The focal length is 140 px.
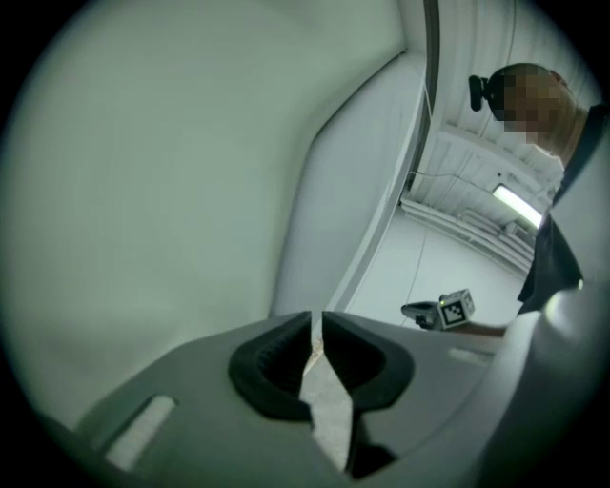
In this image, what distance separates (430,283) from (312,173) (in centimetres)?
272.8

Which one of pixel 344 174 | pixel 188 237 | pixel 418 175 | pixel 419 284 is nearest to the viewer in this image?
pixel 188 237

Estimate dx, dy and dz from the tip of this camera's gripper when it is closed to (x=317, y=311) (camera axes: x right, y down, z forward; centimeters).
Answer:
(0.5, 5.3, 9.2)

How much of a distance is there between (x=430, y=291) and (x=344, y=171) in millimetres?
2711

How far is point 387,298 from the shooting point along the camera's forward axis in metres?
2.097

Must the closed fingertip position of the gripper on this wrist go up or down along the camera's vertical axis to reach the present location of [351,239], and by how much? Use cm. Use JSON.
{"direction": "up", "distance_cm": 5.5}

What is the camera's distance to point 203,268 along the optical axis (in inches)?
5.91

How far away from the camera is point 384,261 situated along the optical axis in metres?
2.250

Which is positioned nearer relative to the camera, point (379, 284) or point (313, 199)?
point (313, 199)

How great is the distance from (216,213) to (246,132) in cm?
9.7

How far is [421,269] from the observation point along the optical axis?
202.5 cm

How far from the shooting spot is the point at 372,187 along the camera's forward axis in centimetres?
22.7

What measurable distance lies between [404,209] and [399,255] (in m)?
0.806

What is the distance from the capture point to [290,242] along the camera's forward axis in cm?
24.7

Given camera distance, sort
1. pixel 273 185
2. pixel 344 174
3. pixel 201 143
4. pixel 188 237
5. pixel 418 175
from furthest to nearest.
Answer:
1. pixel 418 175
2. pixel 344 174
3. pixel 273 185
4. pixel 188 237
5. pixel 201 143

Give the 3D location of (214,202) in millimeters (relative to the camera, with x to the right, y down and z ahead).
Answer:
(-103, -42, 137)

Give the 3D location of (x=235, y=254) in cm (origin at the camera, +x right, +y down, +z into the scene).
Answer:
(-10.2, 1.8, 18.6)

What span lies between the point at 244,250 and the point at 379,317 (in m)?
2.587

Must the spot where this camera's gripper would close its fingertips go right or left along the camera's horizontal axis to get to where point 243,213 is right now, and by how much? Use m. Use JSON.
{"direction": "left", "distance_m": 0.093}

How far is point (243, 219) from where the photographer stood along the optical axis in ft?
0.584

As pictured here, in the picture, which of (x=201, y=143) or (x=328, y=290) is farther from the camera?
(x=328, y=290)

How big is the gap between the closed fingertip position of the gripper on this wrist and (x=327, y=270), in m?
0.107

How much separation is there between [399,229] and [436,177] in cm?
104.8

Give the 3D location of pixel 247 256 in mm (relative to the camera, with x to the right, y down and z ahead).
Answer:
(-93, 24, 205)

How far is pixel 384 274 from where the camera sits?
2198 millimetres

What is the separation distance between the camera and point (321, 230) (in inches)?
9.28

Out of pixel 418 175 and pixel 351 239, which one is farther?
pixel 418 175
